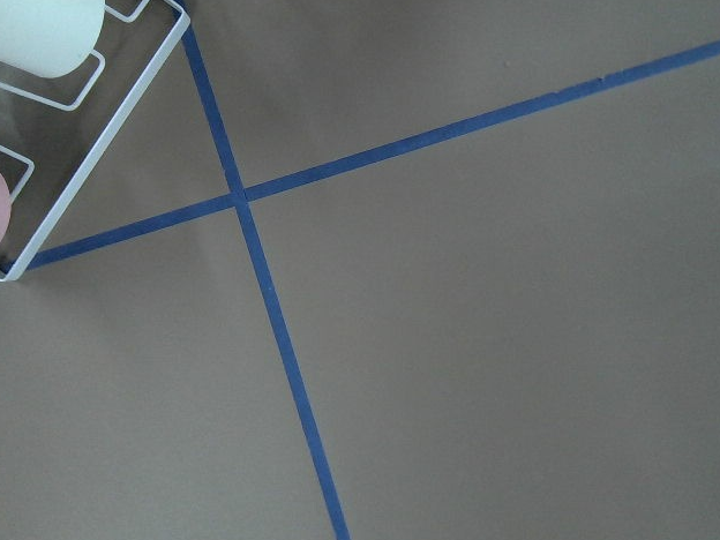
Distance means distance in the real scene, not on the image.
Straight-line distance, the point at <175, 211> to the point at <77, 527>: 24.5 cm.
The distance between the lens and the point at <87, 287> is 38.5 cm.
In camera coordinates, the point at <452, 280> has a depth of 38.5 cm.
